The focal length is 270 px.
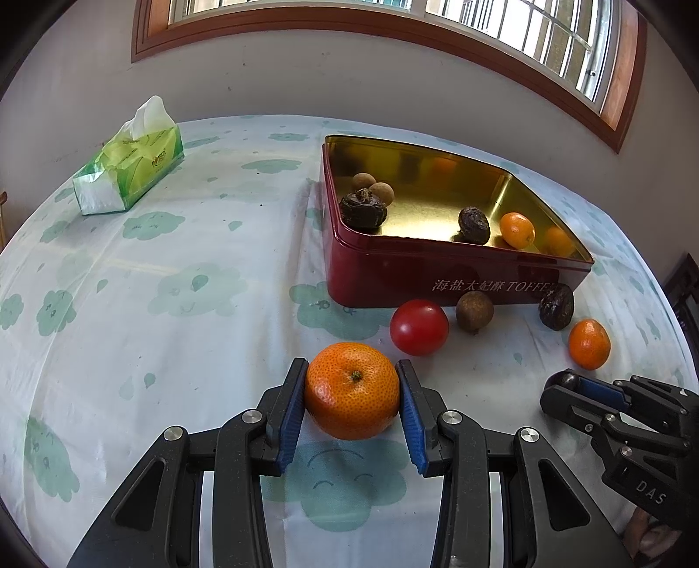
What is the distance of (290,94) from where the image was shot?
0.500 metres

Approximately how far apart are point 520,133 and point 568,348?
68.1 centimetres

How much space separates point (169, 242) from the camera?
0.574 ft

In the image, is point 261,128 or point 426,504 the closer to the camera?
point 426,504

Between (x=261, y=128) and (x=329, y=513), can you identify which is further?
(x=261, y=128)

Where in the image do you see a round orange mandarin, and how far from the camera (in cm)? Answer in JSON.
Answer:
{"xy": [352, 390], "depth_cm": 9.4}

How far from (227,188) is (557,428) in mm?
341

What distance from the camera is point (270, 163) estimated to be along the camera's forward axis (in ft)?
0.931

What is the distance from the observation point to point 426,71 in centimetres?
44.9

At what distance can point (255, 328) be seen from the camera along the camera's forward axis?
0.141m

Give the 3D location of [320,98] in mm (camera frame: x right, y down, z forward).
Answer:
(-72, -471, 513)

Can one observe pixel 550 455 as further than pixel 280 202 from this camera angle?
No

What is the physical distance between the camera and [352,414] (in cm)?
9.1

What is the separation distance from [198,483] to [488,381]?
152 millimetres

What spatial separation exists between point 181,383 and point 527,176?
0.691 metres

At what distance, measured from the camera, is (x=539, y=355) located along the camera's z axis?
15.5 centimetres

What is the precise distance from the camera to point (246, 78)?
45.5 centimetres

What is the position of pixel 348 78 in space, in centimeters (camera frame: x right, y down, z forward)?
(-0.6, -50.6, 47.6)
